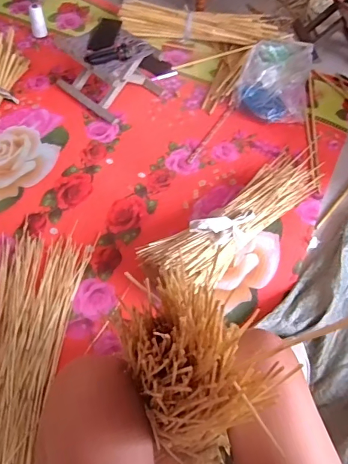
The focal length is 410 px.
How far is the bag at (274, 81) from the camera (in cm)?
141.4
